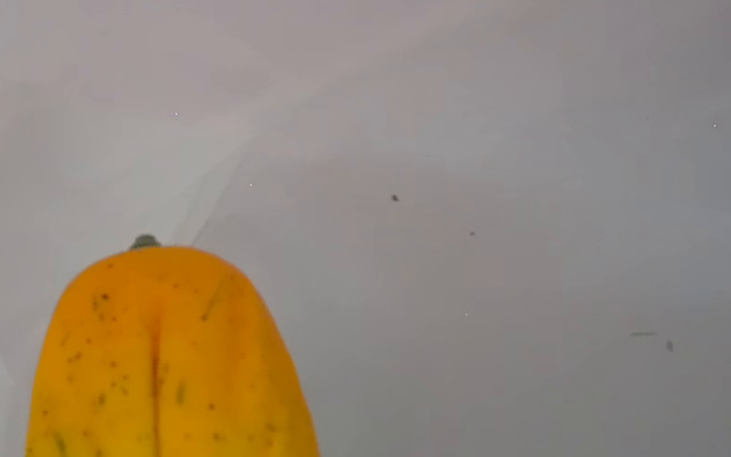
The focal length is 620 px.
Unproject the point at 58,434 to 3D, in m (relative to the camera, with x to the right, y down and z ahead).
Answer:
(-0.039, 0.025, 0.071)

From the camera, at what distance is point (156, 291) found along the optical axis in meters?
0.083

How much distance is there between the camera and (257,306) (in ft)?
0.293

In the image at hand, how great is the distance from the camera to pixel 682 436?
21.9 cm

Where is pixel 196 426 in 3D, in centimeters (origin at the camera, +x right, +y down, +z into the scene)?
(-2.1, 2.3, 7.4)

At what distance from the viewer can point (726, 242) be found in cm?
24.5

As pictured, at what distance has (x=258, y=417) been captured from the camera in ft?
0.253

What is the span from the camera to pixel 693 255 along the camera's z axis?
0.245 m

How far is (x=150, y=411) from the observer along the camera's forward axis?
74mm

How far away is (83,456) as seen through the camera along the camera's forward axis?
7.0cm

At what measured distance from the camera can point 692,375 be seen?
22.7 cm

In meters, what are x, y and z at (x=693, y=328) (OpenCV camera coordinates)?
(0.099, 0.033, 0.234)
